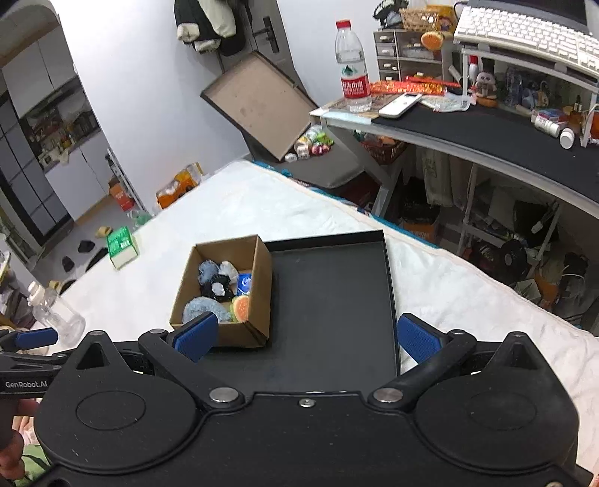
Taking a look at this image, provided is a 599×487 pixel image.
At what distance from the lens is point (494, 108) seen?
498mm

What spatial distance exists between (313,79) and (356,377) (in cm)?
121.1

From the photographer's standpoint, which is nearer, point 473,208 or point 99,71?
point 473,208

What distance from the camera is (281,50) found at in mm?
1131

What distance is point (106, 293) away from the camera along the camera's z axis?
0.695m

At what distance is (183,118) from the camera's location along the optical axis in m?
1.589

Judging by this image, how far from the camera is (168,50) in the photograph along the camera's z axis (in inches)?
49.96

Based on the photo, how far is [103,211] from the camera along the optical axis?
7.311 feet

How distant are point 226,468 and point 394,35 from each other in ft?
2.945

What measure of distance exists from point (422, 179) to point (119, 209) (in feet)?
8.017

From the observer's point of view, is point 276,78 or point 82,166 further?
point 82,166

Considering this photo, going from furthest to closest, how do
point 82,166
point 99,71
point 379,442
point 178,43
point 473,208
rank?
point 82,166 → point 178,43 → point 99,71 → point 473,208 → point 379,442

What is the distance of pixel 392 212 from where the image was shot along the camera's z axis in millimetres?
1074

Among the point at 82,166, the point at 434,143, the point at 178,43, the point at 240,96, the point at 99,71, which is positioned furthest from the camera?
the point at 82,166

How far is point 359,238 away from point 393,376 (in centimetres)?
29.9

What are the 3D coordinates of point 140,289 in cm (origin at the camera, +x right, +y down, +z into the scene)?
(-46.4, 11.4, 67.1)

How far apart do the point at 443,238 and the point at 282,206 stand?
0.651m

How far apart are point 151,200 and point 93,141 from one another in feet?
4.360

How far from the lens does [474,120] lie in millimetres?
459

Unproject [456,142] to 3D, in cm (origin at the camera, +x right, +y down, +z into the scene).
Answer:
(26.0, -18.3, 40.9)

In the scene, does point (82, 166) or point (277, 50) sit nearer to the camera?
point (277, 50)

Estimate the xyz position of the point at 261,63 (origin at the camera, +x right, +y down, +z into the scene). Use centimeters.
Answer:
(-19.5, -79.2, 99.4)

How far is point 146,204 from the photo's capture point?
1676 mm
